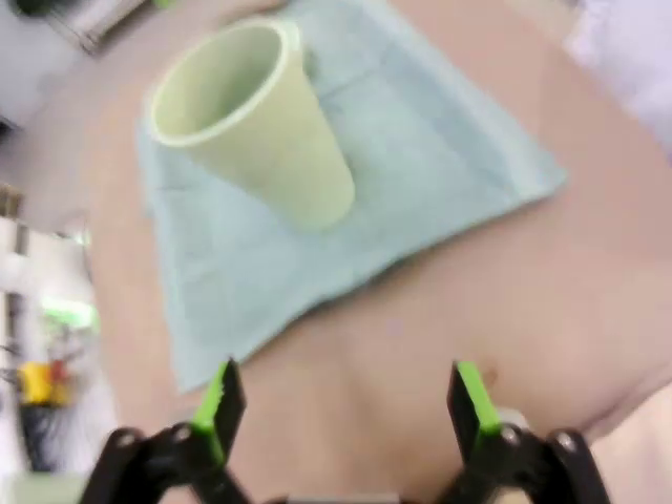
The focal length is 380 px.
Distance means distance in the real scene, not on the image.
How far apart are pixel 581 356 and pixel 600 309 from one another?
0.121 ft

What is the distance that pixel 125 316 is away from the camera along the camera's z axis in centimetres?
37.0

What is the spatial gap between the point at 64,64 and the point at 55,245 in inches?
143.39

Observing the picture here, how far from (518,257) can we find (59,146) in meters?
3.150

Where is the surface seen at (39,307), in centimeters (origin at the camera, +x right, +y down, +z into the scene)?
(-50.9, 7.7, 50.4)

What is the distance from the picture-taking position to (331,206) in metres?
0.281

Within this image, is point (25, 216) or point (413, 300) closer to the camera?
point (413, 300)

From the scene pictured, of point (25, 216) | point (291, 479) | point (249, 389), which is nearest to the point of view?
point (291, 479)

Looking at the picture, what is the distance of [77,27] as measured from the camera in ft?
8.272

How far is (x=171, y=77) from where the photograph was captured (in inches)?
7.45

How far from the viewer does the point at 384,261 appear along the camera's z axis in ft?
0.866

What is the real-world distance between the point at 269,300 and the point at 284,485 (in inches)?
6.08

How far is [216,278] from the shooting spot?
0.331 meters

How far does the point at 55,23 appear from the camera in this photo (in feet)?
7.480

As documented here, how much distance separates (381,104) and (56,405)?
0.756m

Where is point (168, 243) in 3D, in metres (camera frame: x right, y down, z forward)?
(-0.160, -0.018, 0.336)

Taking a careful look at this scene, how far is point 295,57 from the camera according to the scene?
0.547 ft

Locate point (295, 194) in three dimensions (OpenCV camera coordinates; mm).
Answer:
(-27, -44, 243)

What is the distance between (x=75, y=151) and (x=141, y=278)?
8.224 feet

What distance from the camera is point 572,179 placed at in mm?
257

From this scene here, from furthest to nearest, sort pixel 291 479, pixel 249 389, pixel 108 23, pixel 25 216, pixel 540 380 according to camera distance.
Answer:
pixel 108 23
pixel 25 216
pixel 249 389
pixel 291 479
pixel 540 380

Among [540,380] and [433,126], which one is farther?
[433,126]

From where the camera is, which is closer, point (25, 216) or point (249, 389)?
point (249, 389)
